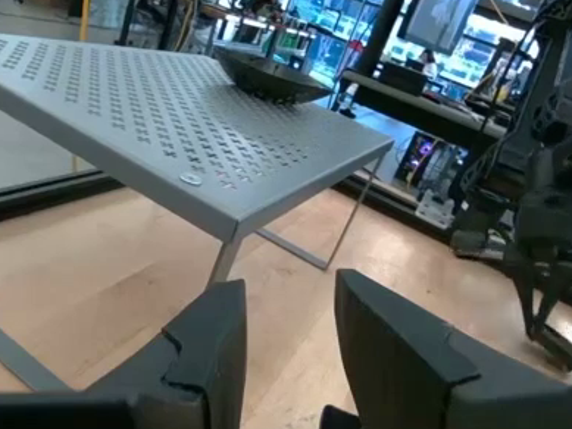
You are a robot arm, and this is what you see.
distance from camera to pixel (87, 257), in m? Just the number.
0.367
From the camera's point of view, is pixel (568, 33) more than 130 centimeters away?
no
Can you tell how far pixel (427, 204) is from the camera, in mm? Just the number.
804
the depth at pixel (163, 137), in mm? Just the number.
226
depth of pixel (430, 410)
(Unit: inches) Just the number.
2.6
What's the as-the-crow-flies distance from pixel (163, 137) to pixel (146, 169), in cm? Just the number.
4.2
